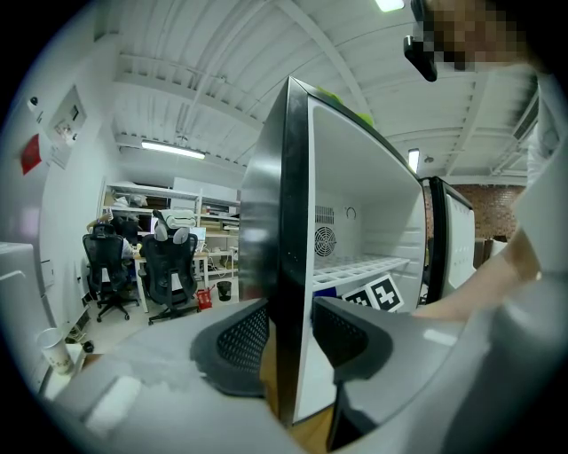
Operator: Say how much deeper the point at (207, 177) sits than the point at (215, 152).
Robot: around 0.74 meters
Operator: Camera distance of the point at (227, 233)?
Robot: around 3.07 meters
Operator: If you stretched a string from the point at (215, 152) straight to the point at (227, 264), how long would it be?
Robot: around 2.78 meters
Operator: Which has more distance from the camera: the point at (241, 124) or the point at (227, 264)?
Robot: the point at (227, 264)
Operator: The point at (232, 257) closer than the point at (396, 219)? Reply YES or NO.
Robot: NO
